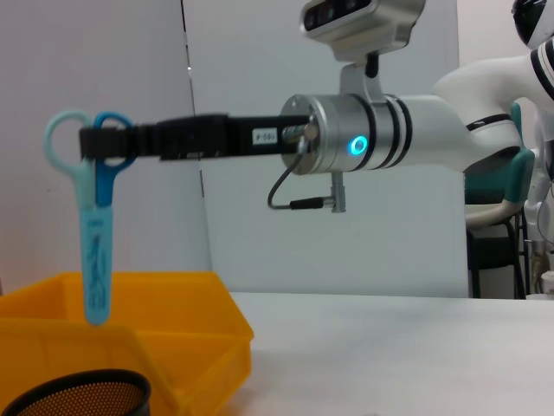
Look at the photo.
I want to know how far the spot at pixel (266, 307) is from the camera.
771 mm

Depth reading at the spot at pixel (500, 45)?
2407 mm

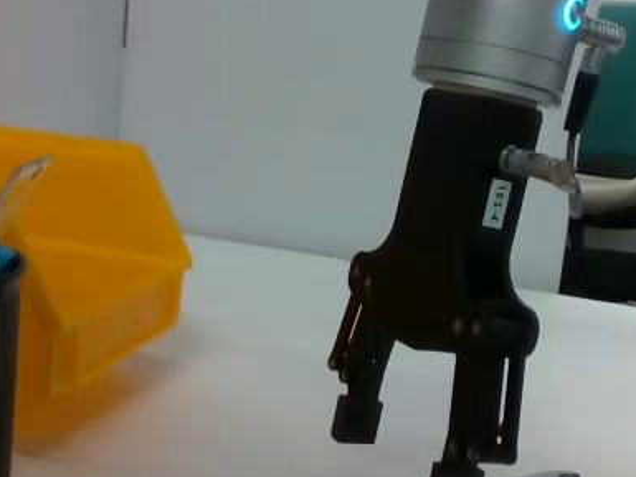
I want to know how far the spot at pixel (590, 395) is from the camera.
586 mm

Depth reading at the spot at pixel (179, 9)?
864 mm

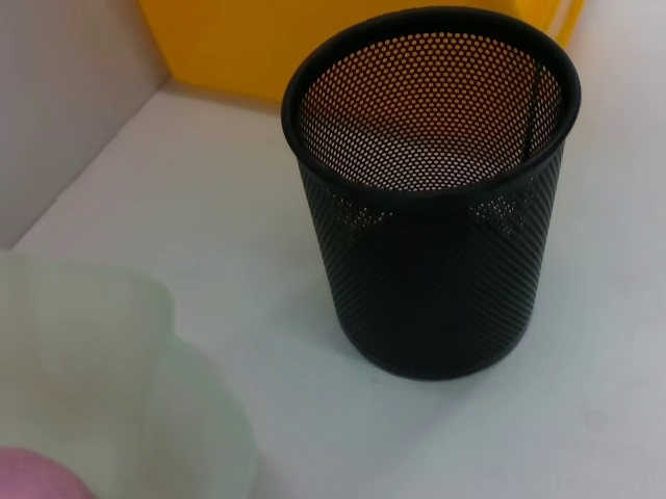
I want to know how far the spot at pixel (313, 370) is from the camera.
248 mm

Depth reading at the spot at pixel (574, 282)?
254 mm

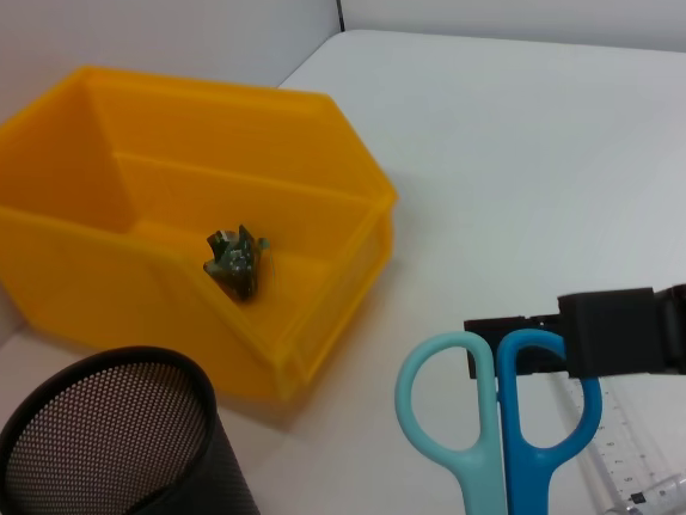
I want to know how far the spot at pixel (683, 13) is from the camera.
604 mm

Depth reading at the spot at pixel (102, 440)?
311 mm

